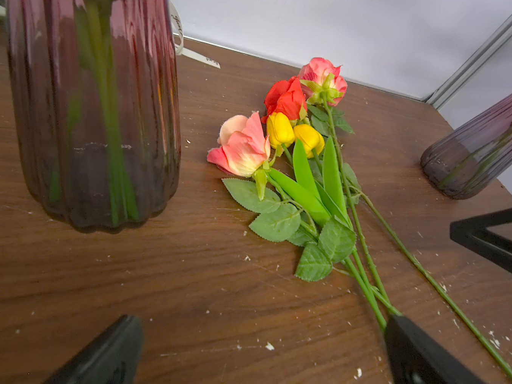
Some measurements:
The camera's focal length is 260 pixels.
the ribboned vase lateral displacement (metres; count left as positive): 0.080
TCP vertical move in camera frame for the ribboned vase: up
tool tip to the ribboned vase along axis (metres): 0.064
